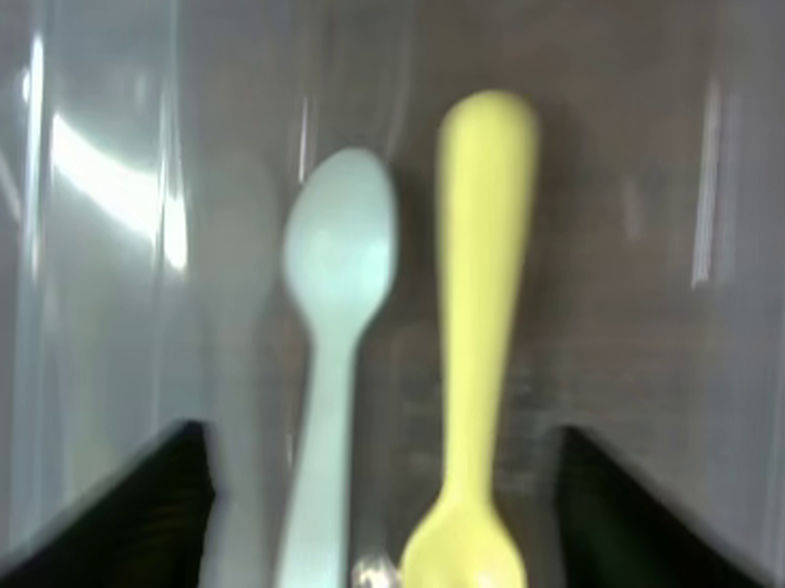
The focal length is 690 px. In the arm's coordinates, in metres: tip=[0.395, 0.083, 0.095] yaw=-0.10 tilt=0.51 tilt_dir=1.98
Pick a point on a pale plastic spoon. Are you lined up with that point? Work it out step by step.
Pale plastic spoon: pixel (342, 222)
Going straight down, the gripper lands at: (475, 339)
Error right in the image ≈ -0.039 m
Error up in the image ≈ 0.030 m
Image right, in the arm's axes = (cos(yaw), sin(yaw)) = (cos(-0.10), sin(-0.10)) = (0.995, -0.100)
Image up, in the arm's axes = (-sin(yaw), cos(yaw)) = (0.100, 0.995)
Move = error right × image right + error up × image up = -0.039 × (0.995, -0.100) + 0.030 × (0.100, 0.995) = (-0.036, 0.034) m
Target = tip + move = (0.395, 0.083) + (-0.036, 0.034) = (0.359, 0.117) m
Length of the move = √((-0.036)² + 0.034²) = 0.050 m
Lined up (within 0.02 m)? 0.050 ≥ 0.02, so no
